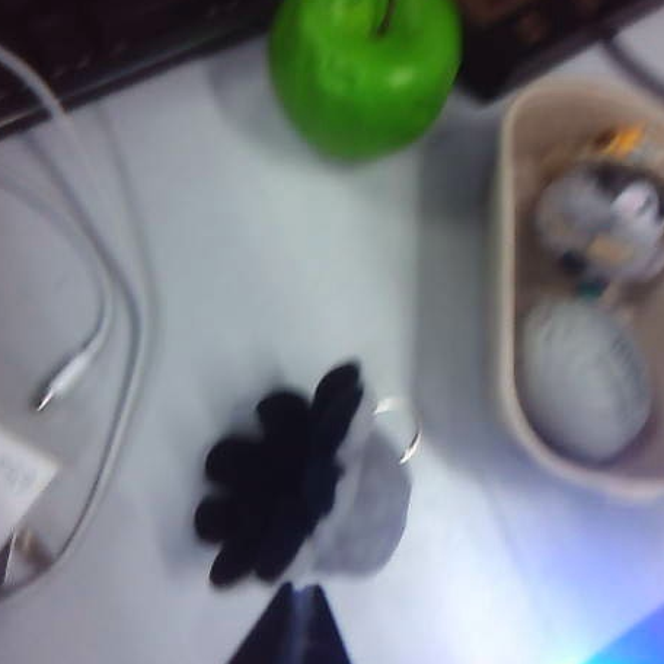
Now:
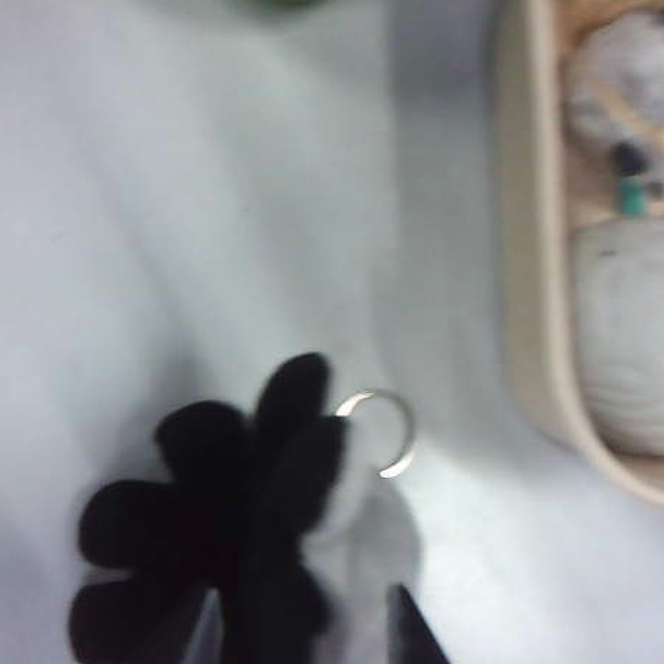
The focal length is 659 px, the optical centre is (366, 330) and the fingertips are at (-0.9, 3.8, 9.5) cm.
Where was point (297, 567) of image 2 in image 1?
[329, 466]
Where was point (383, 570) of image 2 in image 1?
[384, 482]
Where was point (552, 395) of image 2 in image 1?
[499, 400]
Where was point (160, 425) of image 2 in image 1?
[258, 404]
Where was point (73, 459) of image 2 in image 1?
[205, 423]
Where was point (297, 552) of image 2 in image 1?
[330, 458]
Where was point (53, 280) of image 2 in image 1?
[204, 315]
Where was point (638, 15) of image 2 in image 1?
[577, 172]
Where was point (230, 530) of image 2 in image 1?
[296, 466]
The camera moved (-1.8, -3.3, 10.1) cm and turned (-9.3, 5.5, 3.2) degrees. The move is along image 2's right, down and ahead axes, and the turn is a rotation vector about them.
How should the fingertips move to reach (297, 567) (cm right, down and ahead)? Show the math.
In image 1: (329, 466)
Lens distortion: small
Corrected for the turn = (329, 466) rotated by (9.3, -5.5, -3.2) degrees = (271, 361)
Shift in y = 361 - 567 = -206 px
Pixels from centre = 361 - 330 = 31 px
Depth = (focal length · move down - pixels from centre · move ahead) / shift = (659 · (-3.3) - 31 · 10.1) / (-206) = (-2174.7 - 313.1) / (-206) = -2487.8 / (-206) = 12.1 cm
Right of the camera = (x - centre x) · depth / focal length = (297 - 366) · 12.1 / 659 = -1.3 cm
Down from the camera = (y - centre y) · depth / focal length = (567 - 330) · 12.1 / 659 = 4.4 cm
Offset = (right, down, depth) - fingertips = (-1.3, 4.4, 12.1) - (-0.9, 3.8, 9.5) = (-0.4, 0.6, 2.6) cm
Would closing now pinch that exact spot? no
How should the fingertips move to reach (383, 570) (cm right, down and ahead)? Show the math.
In image 1: (384, 482)
Lens distortion: small
Corrected for the turn = (384, 482) rotated by (9.3, -5.5, -3.2) degrees = (326, 373)
Shift in y = 373 - 570 = -197 px
Pixels from centre = 373 - 330 = 43 px
Depth = (focal length · move down - pixels from centre · move ahead) / shift = (659 · (-3.3) - 43 · 10.1) / (-197) = (-2174.7 - 434.3) / (-197) = -2609 / (-197) = 13.2 cm
Right of the camera = (x - centre x) · depth / focal length = (383 - 366) · 13.2 / 659 = 0.3 cm
Down from the camera = (y - centre y) · depth / focal length = (570 - 330) · 13.2 / 659 = 4.8 cm
Offset = (right, down, depth) - fingertips = (0.3, 4.8, 13.2) - (-0.9, 3.8, 9.5) = (1.2, 1.0, 3.7) cm
Would closing now pinch that exact spot? no
